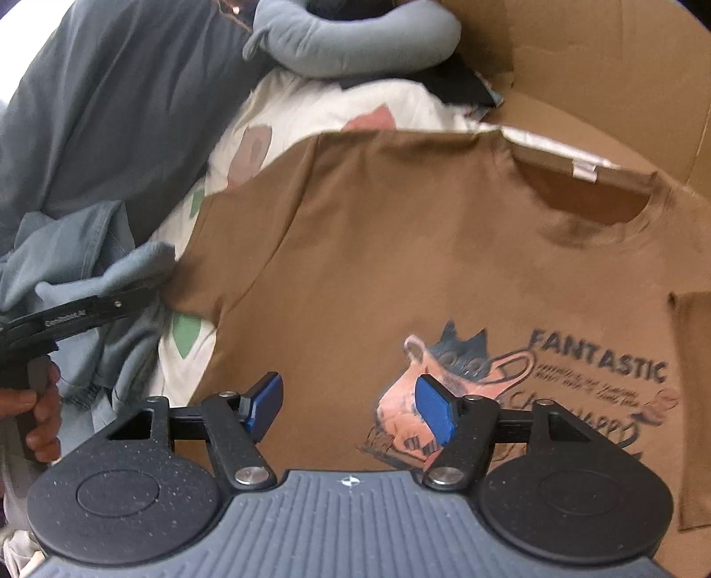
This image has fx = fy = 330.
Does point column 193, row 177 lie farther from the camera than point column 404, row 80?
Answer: yes
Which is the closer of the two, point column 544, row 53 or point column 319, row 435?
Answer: point column 319, row 435
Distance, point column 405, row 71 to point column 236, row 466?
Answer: 43.7 cm
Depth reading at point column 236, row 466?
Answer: 5.7 cm
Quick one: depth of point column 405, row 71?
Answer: 34.1 cm
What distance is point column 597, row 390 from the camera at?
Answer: 17.5 cm
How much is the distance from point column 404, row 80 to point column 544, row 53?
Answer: 21.0 cm
